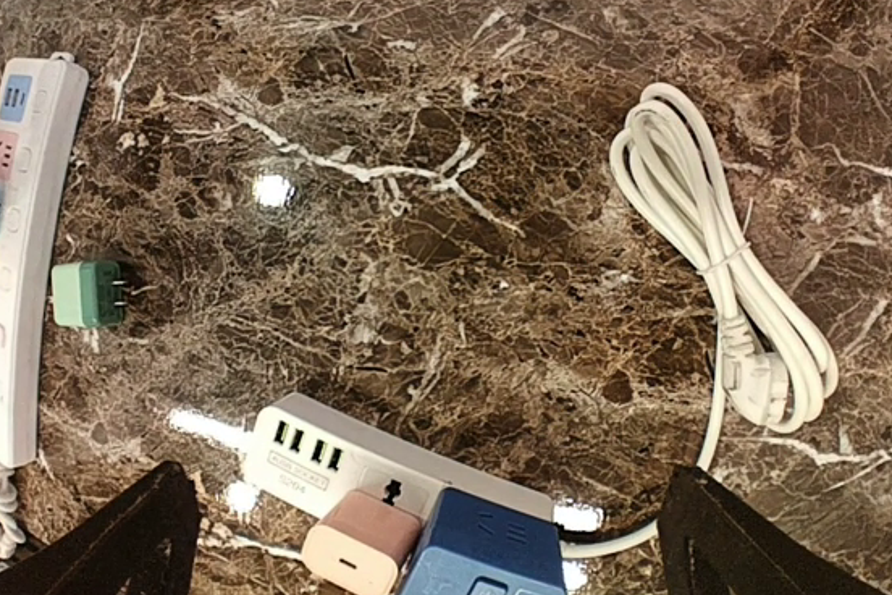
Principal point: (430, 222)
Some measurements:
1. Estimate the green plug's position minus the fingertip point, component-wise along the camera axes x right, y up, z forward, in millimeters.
[-210, 13, 199]
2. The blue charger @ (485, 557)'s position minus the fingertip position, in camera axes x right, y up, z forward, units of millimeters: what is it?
[21, -74, 90]
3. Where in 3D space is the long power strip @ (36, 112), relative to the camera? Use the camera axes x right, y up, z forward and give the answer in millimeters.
[-270, 76, 310]
